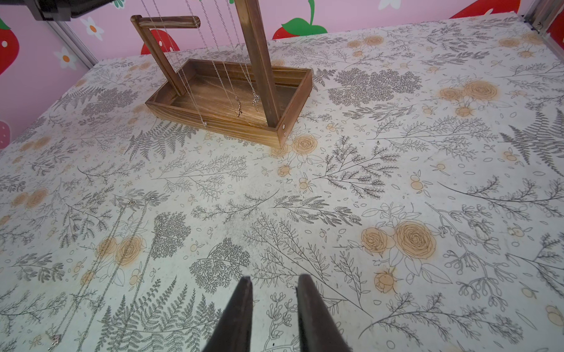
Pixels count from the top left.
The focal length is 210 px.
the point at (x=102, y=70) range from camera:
62.1 cm
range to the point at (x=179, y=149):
37.5 cm
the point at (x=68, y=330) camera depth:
24.0 cm
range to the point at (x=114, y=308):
24.5 cm
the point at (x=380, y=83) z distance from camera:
37.8 cm
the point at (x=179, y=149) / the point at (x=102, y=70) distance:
51.7 cm
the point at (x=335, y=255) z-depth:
23.9 cm
